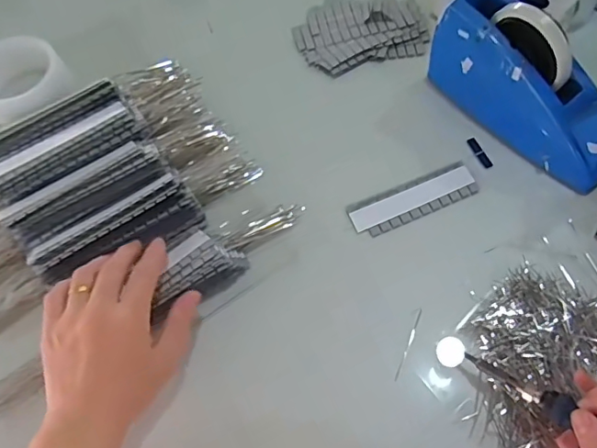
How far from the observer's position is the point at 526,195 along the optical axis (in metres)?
0.49

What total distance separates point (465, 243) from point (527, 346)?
107 millimetres

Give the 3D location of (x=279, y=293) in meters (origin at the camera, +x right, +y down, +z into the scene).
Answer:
(-0.014, 0.062, 0.483)

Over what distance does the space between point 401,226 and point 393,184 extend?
4.9cm

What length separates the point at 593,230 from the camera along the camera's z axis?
18.07 inches

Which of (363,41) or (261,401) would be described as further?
(363,41)

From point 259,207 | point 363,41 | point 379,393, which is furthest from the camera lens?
point 363,41

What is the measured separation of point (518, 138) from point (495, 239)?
4.46 inches

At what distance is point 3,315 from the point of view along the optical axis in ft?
1.67

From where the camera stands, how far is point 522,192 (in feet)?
1.61

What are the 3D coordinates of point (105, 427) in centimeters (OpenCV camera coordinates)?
(-12.6, 13.8, 38.6)

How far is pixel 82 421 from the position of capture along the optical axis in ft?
1.26

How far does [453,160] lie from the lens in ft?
1.70

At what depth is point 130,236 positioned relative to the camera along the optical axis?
49.1 cm

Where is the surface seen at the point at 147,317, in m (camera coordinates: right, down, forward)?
(-0.110, 0.071, 0.428)

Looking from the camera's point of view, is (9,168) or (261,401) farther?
(9,168)

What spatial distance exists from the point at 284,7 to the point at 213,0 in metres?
0.09

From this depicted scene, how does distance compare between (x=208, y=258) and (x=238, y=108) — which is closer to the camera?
(x=208, y=258)

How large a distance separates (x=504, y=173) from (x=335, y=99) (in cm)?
19.6

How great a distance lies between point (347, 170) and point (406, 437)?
10.03 inches

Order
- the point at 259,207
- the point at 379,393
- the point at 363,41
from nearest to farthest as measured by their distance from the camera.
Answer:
the point at 379,393, the point at 259,207, the point at 363,41

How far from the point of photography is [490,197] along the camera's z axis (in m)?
0.49

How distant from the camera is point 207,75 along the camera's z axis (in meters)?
0.60
